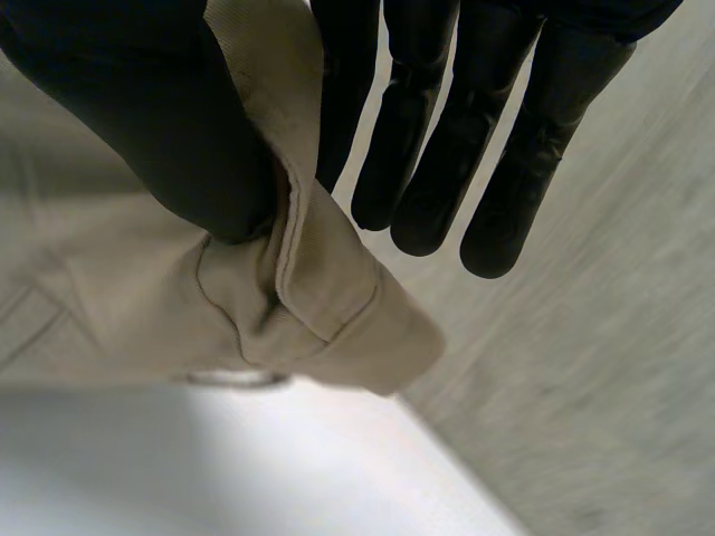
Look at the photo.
| range to the point at (565, 279) | 53.2 cm. |
| the point at (297, 428) depth estimate | 43.8 cm. |
| farther target (the point at (530, 331), the point at (111, 493)) | The point at (530, 331). |
| depth reading for the point at (668, 211) | 48.1 cm. |
| the point at (611, 443) depth | 47.9 cm. |
| camera depth of the point at (712, 313) | 44.7 cm. |
| direct distance the point at (565, 279)–the point at (668, 211) | 12.9 cm. |
